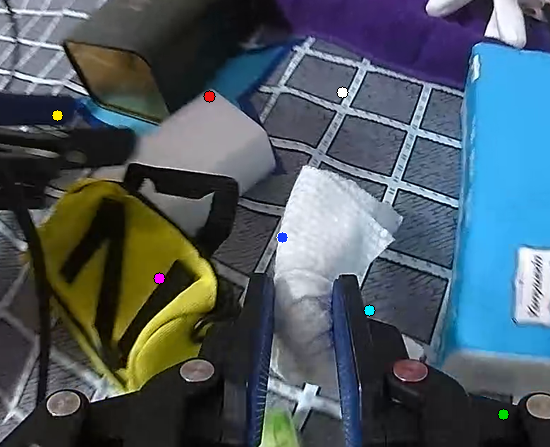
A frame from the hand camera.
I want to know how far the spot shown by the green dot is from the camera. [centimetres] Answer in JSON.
{"value_cm": 7.0}
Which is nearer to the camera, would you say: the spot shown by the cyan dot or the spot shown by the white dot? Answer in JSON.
{"value": "spot shown by the cyan dot"}
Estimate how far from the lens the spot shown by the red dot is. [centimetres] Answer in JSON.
{"value_cm": 22.1}
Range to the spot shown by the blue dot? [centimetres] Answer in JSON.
{"value_cm": 14.7}
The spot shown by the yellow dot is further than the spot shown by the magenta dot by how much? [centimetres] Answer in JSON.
{"value_cm": 5.8}
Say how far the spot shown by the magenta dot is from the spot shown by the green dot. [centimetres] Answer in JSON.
{"value_cm": 13.2}
